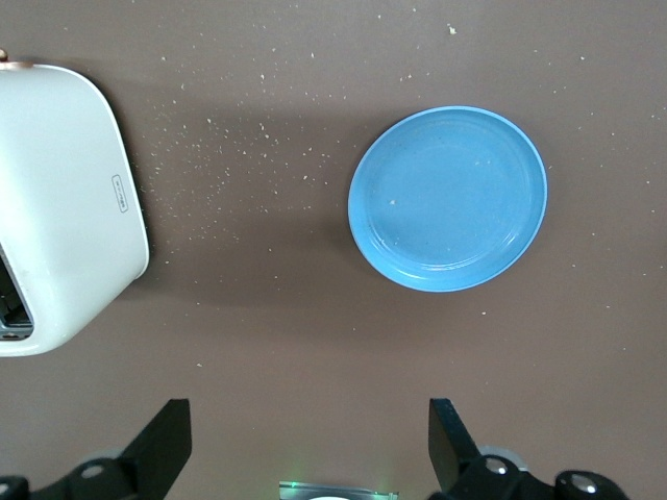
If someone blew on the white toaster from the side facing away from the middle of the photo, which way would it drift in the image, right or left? Right.
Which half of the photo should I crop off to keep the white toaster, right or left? Right.
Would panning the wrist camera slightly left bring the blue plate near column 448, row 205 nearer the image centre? No.
